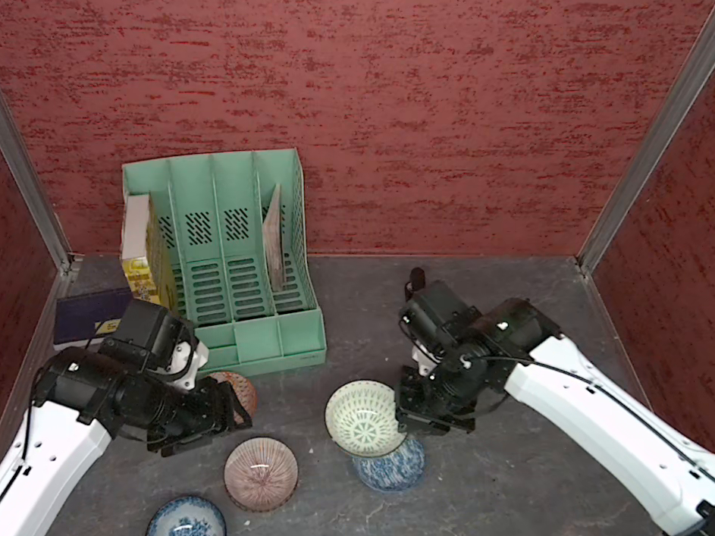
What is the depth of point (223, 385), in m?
0.667
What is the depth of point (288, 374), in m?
1.043
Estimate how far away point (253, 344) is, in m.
1.018
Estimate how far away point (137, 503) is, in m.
0.885
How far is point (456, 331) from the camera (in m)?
0.588
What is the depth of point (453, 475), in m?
0.922
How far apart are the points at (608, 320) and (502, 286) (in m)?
0.245
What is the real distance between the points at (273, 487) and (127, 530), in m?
0.237
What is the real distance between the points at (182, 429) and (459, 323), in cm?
33.2
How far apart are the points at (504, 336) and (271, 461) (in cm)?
49.2
